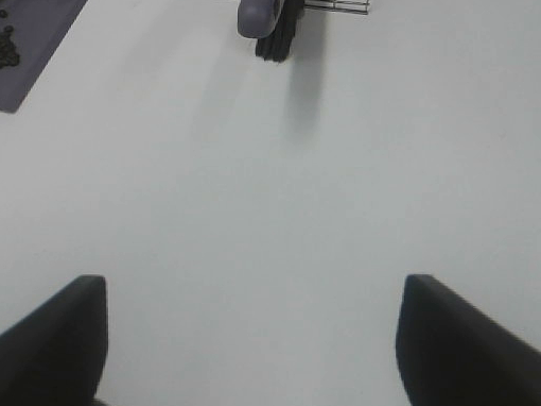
Estimate depth: the spot at pixel (444,384). A rough figure will do. Spell it out.
One hundred one millimetres
i need the depth for the spot at pixel (408,161)
A rough figure will do. Spell it out.
Four hundred sixty-eight millimetres
Say which is nearer to the lens: the spot at pixel (508,353) or the spot at pixel (99,361).
The spot at pixel (508,353)
How far into the scene is the spot at pixel (469,404), counting from the camera? A rough figure will do. Spell it out.
Ninety-two millimetres
Compute the depth of the spot at pixel (311,260) in camera coordinates. A rough figure will do. Spell it out.
Four hundred seven millimetres
